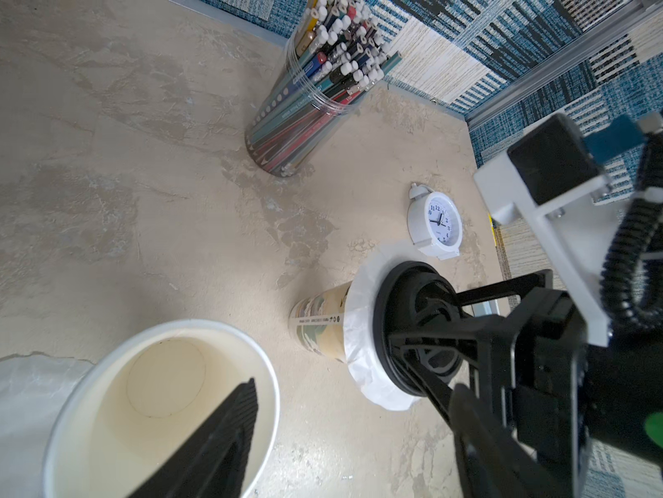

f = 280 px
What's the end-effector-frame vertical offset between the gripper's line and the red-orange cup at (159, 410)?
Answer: 148 mm down
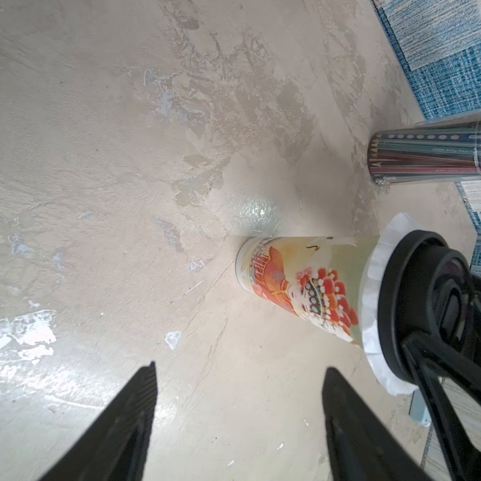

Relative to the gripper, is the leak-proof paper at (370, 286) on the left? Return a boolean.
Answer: false
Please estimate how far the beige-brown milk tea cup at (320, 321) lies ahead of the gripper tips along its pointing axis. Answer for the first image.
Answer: 138 mm
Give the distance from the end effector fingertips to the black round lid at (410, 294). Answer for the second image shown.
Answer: 122 mm
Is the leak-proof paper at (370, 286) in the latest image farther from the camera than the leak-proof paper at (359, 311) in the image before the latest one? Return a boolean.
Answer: false
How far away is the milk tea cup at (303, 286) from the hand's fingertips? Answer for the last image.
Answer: 130 mm
